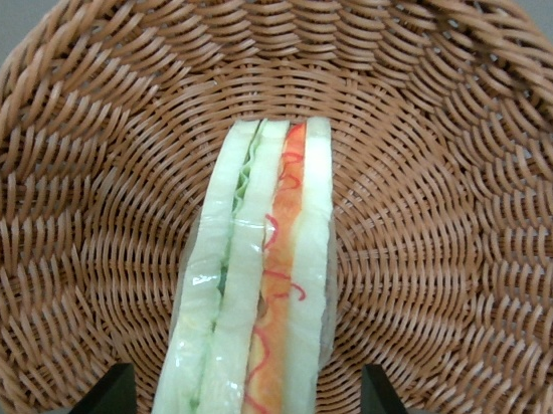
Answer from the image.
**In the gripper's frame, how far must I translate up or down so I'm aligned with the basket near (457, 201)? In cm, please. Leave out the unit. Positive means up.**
6.8

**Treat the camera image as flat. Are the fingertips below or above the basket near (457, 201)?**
below

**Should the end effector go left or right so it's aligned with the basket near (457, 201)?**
right

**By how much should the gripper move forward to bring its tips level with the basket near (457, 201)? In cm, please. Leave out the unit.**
5.2

